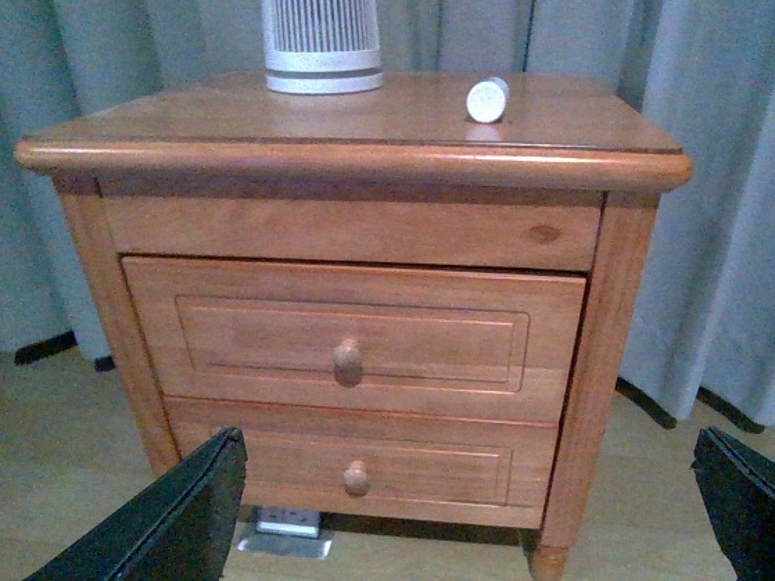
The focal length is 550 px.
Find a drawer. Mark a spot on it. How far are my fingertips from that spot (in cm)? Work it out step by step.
Where the fingertips would meet: pixel (464, 448), depth ≈ 10.0 cm
Drawer: pixel (456, 344), depth ≈ 45.5 cm
Ahead = object depth - fingertip depth = 45.5 - 10.0 = 35.5 cm
Right of the fingertips ≈ 2.1 cm
Down from the fingertips ≈ -0.6 cm
Total distance = √(ahead² + right² + down²) = √(35.5² + 2.1² + (-0.6)²) = 35.6 cm
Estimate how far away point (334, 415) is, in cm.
51.2
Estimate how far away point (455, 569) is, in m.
0.659
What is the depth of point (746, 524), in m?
0.086
